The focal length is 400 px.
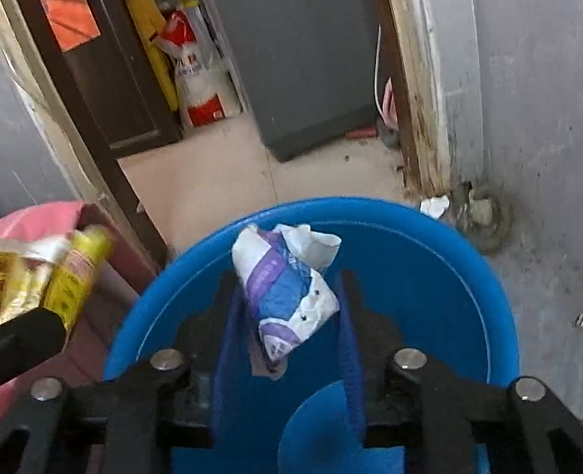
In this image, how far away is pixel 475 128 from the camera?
0.76 metres

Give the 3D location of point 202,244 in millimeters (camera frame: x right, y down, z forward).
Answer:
(-73, 7, 323)

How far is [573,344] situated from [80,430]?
71.3cm

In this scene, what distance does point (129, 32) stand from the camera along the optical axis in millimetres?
1222

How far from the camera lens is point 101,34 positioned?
120.2 centimetres

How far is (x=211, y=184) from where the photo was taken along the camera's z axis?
48.04 inches

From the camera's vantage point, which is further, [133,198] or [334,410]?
[133,198]

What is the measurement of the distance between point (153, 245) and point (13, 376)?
2.876ft

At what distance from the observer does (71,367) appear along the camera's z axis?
0.837 ft

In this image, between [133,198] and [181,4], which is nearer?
[133,198]

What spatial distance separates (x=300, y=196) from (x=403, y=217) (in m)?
0.78

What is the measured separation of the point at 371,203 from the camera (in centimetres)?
29.4

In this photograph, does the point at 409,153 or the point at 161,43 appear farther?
the point at 161,43

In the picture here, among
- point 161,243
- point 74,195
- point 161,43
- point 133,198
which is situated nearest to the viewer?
point 74,195

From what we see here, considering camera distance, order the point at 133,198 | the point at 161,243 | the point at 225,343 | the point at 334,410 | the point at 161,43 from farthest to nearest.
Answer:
the point at 161,43 > the point at 161,243 > the point at 133,198 > the point at 334,410 > the point at 225,343

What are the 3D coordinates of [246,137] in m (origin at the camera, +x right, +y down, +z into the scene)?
(-0.158, -0.352, 1.377)

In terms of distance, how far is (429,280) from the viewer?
0.27m

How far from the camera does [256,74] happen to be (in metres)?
0.98

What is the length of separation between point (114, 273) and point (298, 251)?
323 mm

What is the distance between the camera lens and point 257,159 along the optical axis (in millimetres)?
1249

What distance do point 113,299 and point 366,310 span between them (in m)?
0.34

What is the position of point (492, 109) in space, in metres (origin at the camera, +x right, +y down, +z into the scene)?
(0.400, -0.240, 0.687)

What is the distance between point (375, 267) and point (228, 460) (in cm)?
22.2
